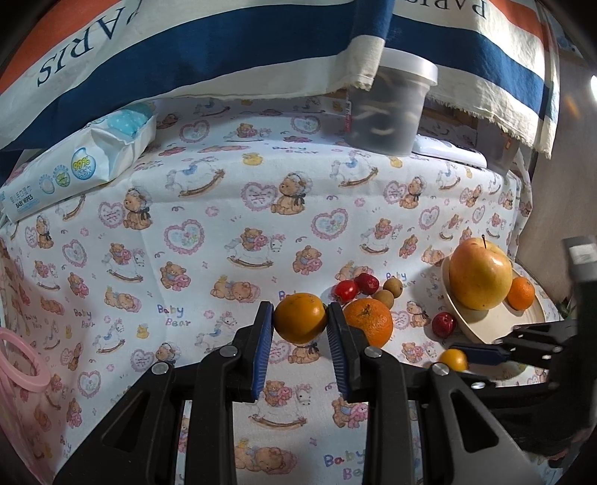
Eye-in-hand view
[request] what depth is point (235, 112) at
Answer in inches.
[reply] 9.6 in
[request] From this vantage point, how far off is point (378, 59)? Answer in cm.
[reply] 12.4 cm
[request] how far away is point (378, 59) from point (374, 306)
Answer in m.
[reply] 0.207 m
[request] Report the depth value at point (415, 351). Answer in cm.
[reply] 18.5 cm
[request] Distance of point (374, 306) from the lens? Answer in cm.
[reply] 18.6 cm
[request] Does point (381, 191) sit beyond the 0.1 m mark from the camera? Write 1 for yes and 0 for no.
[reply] 1
